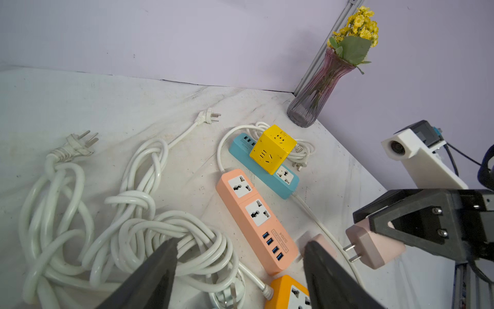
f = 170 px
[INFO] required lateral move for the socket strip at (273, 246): right
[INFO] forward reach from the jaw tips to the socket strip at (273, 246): 103 millimeters
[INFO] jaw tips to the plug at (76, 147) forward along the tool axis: 149 millimeters
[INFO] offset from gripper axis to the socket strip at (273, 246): 44 millimeters to the right and 138 millimeters down
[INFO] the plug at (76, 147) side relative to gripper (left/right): left
